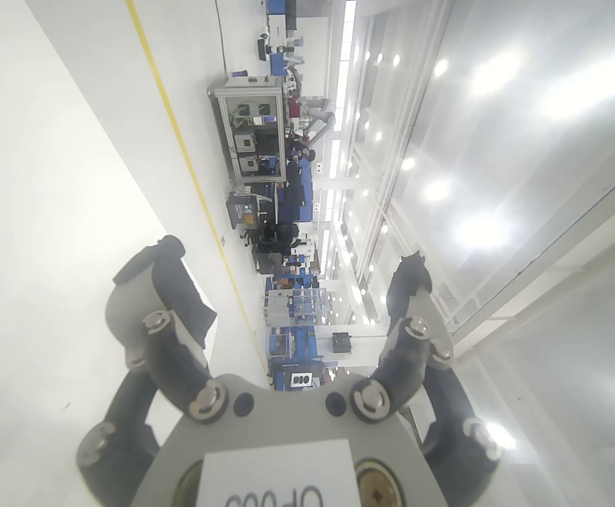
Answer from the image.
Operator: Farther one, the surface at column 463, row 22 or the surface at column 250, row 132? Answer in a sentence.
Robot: Of the surface at column 463, row 22 and the surface at column 250, row 132, the camera is farther from the surface at column 463, row 22.
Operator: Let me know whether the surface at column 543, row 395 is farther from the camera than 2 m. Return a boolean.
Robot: true
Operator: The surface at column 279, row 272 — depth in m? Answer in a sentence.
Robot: Relative to the camera, the surface at column 279, row 272 sits at a depth of 5.24 m.
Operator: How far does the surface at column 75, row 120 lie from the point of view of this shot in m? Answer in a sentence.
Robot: The surface at column 75, row 120 appears at a camera distance of 0.34 m.
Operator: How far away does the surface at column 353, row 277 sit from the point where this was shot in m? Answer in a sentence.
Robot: The distance between the camera and the surface at column 353, row 277 comes out to 7.30 m.
